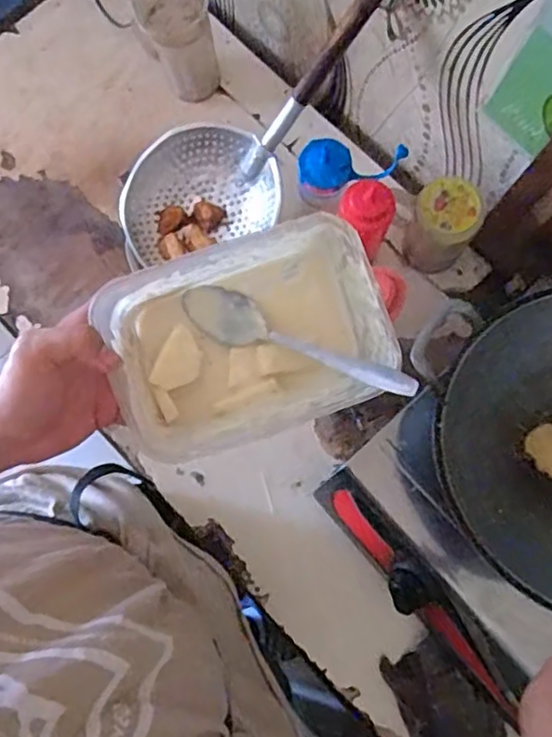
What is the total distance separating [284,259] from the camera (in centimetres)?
46.0

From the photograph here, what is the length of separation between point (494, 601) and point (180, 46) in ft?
2.362

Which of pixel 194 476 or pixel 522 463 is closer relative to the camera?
pixel 522 463

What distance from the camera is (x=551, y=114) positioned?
0.599 meters

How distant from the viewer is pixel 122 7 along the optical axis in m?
0.896

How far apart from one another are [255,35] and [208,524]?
664 mm

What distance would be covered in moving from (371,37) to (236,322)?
445mm

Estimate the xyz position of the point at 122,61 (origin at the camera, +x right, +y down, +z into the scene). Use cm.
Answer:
(-21.9, -43.9, 89.7)

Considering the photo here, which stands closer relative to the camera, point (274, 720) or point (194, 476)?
point (274, 720)

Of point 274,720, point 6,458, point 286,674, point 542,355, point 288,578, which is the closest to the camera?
point 6,458

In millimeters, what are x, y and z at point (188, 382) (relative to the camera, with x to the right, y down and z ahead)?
(-61, 9, 446)

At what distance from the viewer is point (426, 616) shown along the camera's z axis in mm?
716

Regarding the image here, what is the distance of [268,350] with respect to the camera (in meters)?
0.453

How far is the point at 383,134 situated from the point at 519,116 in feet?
0.769

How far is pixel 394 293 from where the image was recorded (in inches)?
29.01

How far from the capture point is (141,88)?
90.4cm

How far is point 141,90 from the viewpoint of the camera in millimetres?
904

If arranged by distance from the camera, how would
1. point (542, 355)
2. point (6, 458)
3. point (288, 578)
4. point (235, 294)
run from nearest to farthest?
1. point (6, 458)
2. point (235, 294)
3. point (542, 355)
4. point (288, 578)

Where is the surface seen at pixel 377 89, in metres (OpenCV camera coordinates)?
(0.123, -0.338, 0.776)

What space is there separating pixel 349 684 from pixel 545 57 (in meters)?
0.688

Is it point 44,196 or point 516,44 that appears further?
point 44,196

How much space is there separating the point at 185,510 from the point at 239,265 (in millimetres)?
445

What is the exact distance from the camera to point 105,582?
0.369 meters
